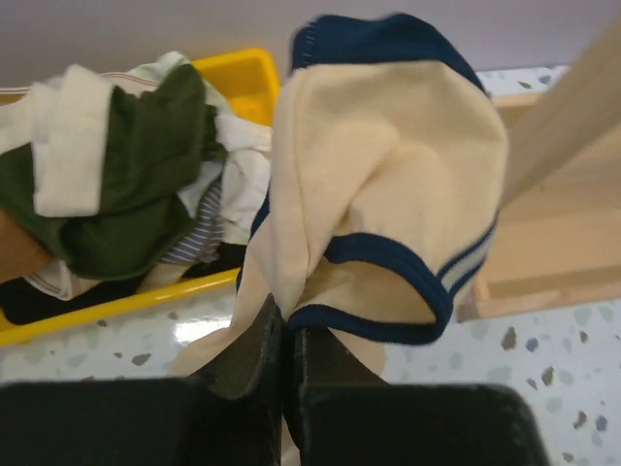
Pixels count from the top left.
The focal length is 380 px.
What's the camera depth reading for point [595, 87] (mm)? 222 mm
What's the distance from my viewpoint to point [412, 368] (mm)? 394 mm
Does point [160, 48] lie beyond 200 mm of the camera? Reply YES or NO. YES
Point [606, 107] vs point [543, 207], which is nearer the lens? Point [606, 107]
Determine whether point [245, 229] is positioned at a distance of less than 200 mm from the camera. Reply YES or NO. NO
How far away from the viewer does point [17, 236] sit (mm)? 294 mm
Please estimate how far point [543, 207] lies from point [606, 107]. In mm, please. 249 mm
